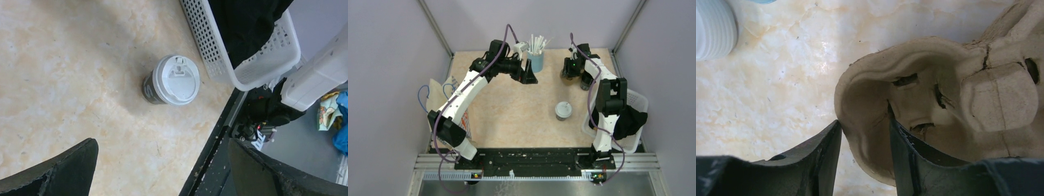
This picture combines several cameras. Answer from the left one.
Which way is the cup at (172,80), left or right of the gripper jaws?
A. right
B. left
A. right
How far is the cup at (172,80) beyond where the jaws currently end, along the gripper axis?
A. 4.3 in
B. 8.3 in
B. 8.3 in
